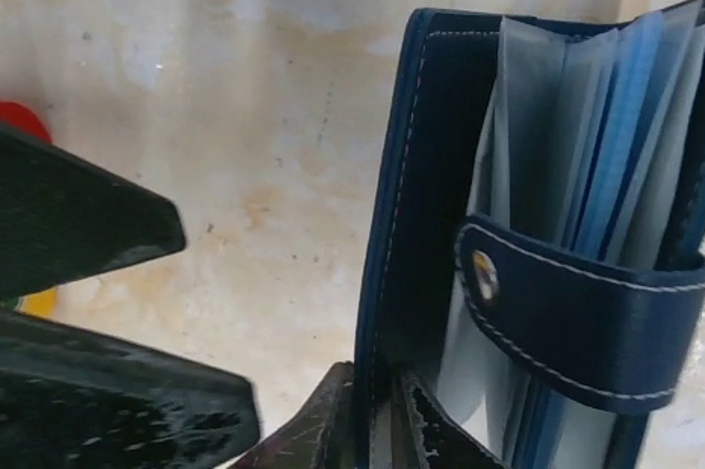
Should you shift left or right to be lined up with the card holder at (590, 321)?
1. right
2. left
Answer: 1.
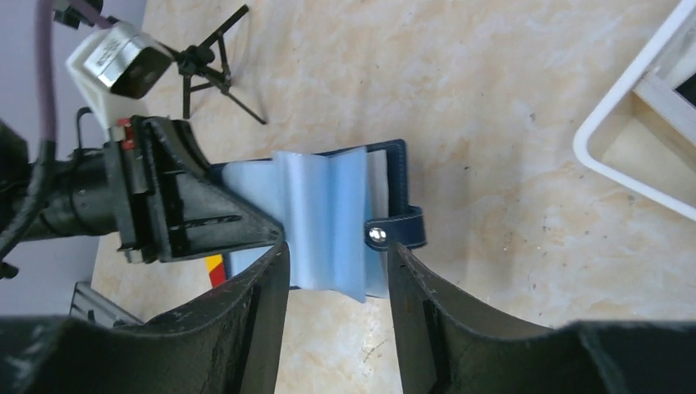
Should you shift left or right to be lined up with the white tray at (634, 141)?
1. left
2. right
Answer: 2.
